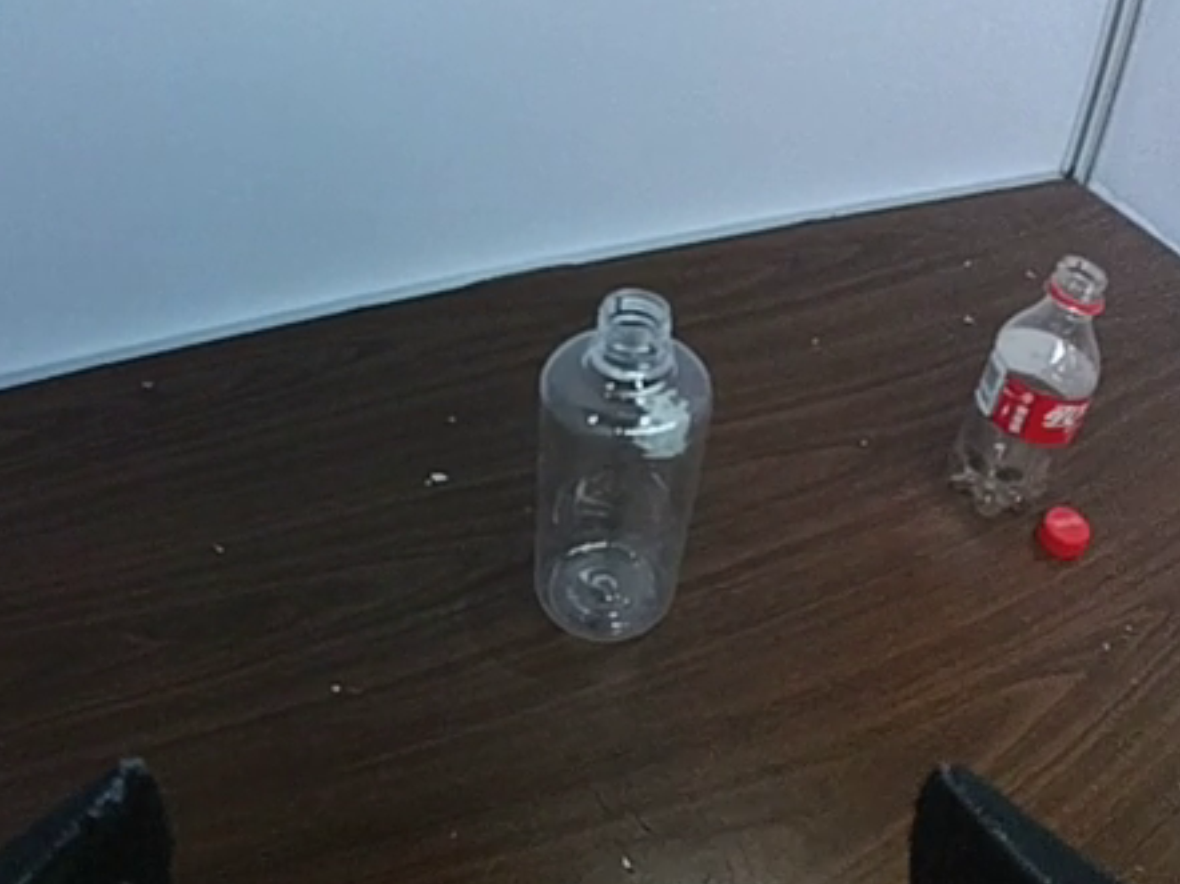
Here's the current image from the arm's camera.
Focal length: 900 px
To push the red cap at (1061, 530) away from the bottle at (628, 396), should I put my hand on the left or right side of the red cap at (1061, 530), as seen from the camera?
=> left
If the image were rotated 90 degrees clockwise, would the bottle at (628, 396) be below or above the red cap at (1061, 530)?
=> above
